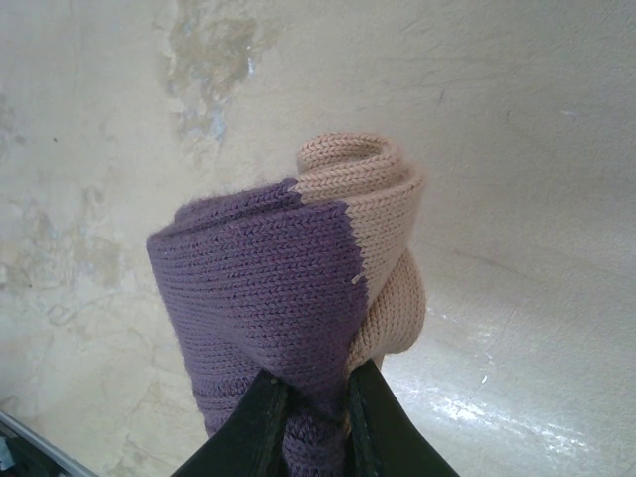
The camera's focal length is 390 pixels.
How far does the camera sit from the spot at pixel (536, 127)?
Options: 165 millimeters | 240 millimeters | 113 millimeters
165 millimeters
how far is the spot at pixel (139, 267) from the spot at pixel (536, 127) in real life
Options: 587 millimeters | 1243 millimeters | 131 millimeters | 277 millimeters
277 millimeters
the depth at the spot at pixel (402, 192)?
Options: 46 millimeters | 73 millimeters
73 millimeters
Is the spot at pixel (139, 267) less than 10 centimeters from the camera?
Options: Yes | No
No
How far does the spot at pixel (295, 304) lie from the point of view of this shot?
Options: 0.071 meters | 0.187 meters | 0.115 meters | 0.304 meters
0.071 meters
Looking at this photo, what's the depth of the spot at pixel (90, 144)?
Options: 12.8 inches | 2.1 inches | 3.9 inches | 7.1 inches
12.8 inches
